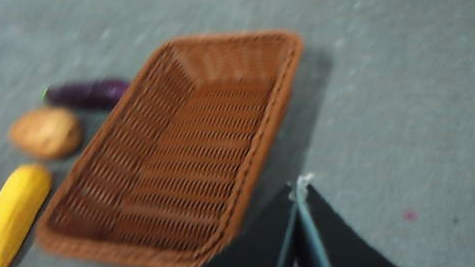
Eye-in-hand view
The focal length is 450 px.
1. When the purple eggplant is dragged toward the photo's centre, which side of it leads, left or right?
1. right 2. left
1
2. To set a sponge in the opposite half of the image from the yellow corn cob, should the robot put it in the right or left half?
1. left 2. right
2
